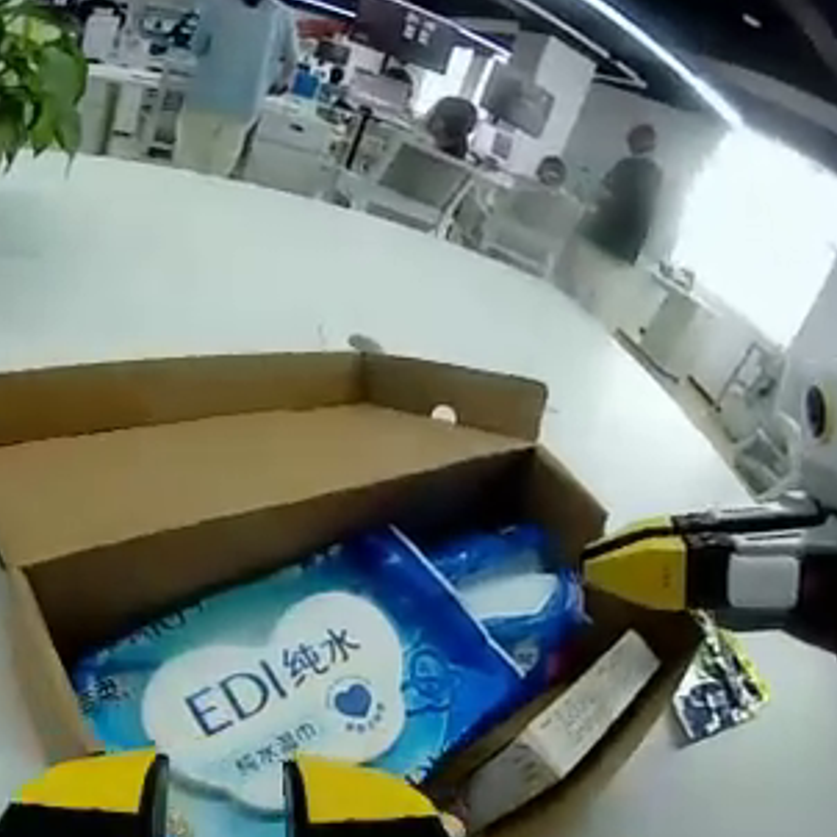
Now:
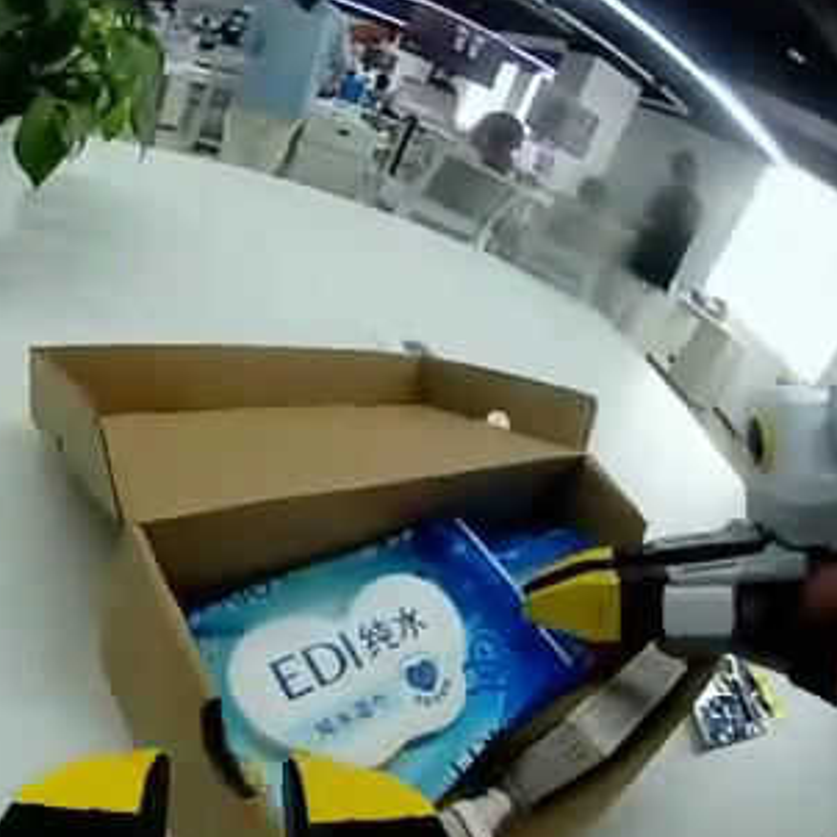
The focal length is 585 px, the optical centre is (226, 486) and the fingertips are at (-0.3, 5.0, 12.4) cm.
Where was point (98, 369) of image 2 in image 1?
out of view
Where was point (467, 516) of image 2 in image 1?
[402, 524]
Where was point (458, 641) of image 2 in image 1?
[396, 660]
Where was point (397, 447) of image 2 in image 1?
[330, 454]
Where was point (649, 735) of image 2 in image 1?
[621, 738]
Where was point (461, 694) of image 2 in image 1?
[398, 717]
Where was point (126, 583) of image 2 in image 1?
[19, 627]
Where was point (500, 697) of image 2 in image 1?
[443, 717]
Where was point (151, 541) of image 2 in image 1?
[33, 584]
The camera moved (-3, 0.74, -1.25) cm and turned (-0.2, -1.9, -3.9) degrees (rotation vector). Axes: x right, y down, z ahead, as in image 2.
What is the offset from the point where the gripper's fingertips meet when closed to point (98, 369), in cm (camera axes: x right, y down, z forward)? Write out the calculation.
Same point in image 1: out of view, so can't triangulate
Depth by eye: about 31.1 cm
Right of the camera: about -7.0 cm
Down from the camera: about -6.4 cm
Offset = (right, down, depth) - fingertips = (-7.0, -6.4, 31.1) - (-0.3, 5.0, 12.4) = (-6.7, -11.4, 18.7) cm
Between the fingers? no
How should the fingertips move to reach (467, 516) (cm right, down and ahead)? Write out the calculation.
Same point in image 1: (402, 524)
Lens distortion: too large to triangulate
Depth by eye: about 28.6 cm
Right of the camera: about 12.5 cm
Down from the camera: about 1.6 cm
Offset = (right, down, depth) - fingertips = (12.5, 1.6, 28.6) - (-0.3, 5.0, 12.4) = (12.8, -3.4, 16.2) cm
Between the fingers? no
